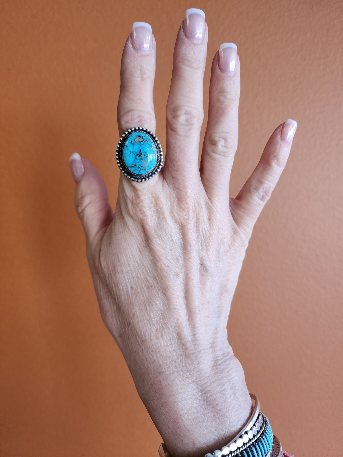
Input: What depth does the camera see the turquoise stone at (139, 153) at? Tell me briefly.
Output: The turquoise stone at (139, 153) sits about 8.7 in away.
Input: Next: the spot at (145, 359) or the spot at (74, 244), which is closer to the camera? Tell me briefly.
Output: The spot at (145, 359) is nearer.
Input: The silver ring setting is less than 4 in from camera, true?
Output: Nope
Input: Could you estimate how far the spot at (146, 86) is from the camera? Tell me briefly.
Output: 8.9 in.
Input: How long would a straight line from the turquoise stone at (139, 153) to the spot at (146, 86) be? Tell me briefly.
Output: Best guess: 1.4 in.
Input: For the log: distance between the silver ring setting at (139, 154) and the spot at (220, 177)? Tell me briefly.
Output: Best guess: 2.0 in.
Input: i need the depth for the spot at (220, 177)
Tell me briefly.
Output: The camera is 9.7 in from the spot at (220, 177).
